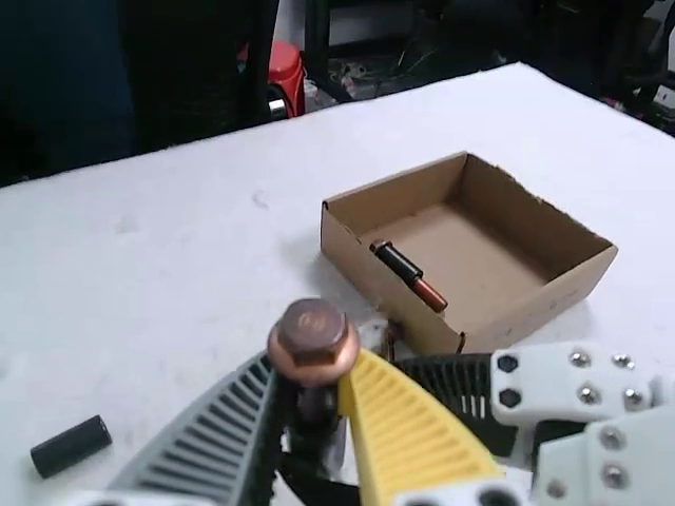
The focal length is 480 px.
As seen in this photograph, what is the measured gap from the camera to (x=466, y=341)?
0.322 metres

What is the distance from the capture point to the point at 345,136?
0.613 m

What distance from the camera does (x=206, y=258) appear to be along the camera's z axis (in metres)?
0.413

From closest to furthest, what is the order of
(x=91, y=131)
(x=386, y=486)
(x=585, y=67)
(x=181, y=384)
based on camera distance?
(x=386, y=486)
(x=181, y=384)
(x=91, y=131)
(x=585, y=67)

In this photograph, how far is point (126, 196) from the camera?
0.477 m

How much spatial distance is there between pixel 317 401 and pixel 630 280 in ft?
1.475

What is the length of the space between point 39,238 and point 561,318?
0.470 meters

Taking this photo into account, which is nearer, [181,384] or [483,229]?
[181,384]

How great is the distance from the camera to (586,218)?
0.537 m

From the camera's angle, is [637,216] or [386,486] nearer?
[386,486]

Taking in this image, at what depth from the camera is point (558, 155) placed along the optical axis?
630 millimetres

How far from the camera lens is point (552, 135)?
0.664 meters

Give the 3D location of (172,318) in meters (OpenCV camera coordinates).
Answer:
(-0.127, 0.048, 0.362)

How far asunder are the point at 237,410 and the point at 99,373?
10.74 inches

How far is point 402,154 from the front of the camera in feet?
1.961

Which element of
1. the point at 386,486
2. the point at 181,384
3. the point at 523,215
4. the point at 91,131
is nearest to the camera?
the point at 386,486

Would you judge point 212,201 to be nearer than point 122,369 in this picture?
No

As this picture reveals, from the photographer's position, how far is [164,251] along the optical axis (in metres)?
0.418

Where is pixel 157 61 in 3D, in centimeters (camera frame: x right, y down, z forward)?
(-27.0, -28.9, 71.2)

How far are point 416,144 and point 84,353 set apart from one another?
0.450m

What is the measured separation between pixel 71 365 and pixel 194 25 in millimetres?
573

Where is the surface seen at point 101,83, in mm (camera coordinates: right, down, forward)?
(-301, -218, 606)

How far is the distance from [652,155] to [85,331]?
0.691 meters
